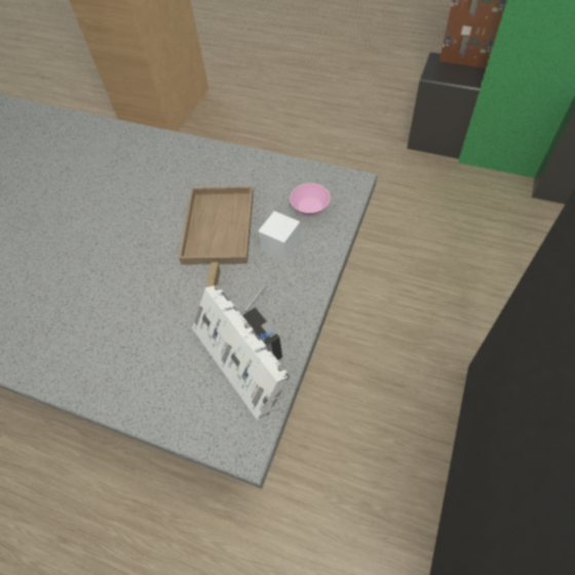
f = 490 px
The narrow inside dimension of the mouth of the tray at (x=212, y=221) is 106 mm.
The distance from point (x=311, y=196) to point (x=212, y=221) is 186 mm.
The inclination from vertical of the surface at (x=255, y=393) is 29 degrees.
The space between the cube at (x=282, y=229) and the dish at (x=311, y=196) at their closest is 41 mm.
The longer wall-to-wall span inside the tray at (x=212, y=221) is 156 mm.
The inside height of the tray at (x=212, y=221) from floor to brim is 15 mm.
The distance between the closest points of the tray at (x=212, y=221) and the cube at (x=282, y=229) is 22 mm.
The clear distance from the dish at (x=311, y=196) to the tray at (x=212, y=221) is 70 mm.
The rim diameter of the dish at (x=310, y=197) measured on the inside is 68 mm.
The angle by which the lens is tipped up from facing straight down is 34 degrees.
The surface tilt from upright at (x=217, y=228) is 90 degrees.
